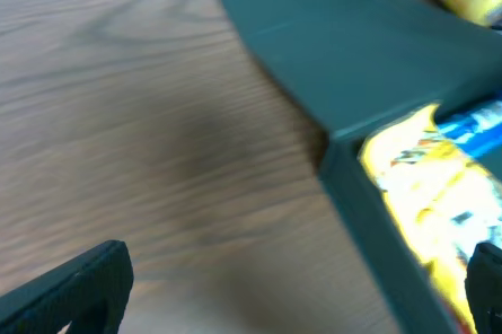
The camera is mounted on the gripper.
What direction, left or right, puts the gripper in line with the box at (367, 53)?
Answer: Right.
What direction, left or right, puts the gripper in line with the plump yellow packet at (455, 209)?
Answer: Right.
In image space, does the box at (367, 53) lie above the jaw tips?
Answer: Yes.
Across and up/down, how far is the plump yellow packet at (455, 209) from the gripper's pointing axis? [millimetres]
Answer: 109 mm right, then 85 mm down.
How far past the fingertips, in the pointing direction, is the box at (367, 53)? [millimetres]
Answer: 259 mm.
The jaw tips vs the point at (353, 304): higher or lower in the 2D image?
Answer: Higher.
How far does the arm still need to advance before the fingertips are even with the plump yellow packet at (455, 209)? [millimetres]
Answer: 130 mm.
